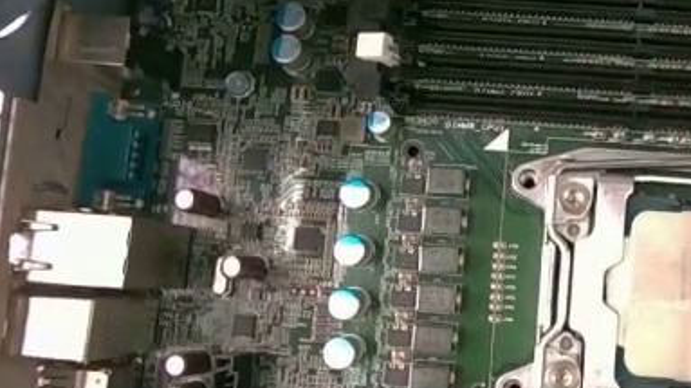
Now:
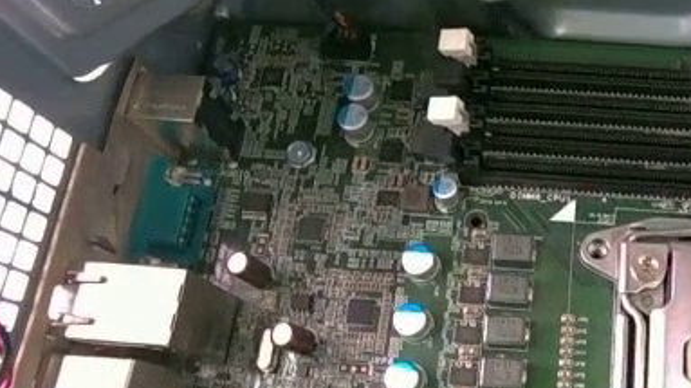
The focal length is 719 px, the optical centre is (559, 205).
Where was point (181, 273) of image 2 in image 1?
[127, 220]
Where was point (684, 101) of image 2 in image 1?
[618, 29]
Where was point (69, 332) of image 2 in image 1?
[31, 277]
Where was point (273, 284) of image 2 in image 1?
[223, 213]
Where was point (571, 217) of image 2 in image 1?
[504, 146]
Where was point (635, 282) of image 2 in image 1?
[562, 213]
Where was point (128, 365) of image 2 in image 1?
[89, 305]
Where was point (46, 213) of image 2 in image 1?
out of view
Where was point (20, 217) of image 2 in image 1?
out of view
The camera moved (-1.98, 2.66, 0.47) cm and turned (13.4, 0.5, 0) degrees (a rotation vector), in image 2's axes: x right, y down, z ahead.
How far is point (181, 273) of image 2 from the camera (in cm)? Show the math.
In image 1: (127, 220)
Lens distortion: small
With the camera's turn undone = (127, 220) rotated by (-13.4, -0.5, 0) degrees = (104, 393)
Parallax in y = 393 - 273 = 120 px
Pixels from centre = 393 - 205 = 188 px
Depth = (focal length * move down - pixels from centre * move ahead) / parallax = (719 * 2.66 - 188 * 0.47) / 120 = (1912.54 - 88.36) / 120 = 1824.18 / 120 = 15.2 cm
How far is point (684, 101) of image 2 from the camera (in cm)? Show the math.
In image 1: (618, 29)
Lens distortion: small
With the camera's turn undone = (618, 29) rotated by (-13.4, -0.5, 0) degrees = (610, 201)
Parallax in y = 201 - 101 = 100 px
Pixels from centre = 201 - 205 = -4 px
Depth = (focal length * move down - pixels from centre * move ahead) / parallax = (719 * 2.66 - (-4) * 0.47) / 100 = (1912.54 - (-1.88)) / 100 = 1914.42 / 100 = 19.1 cm
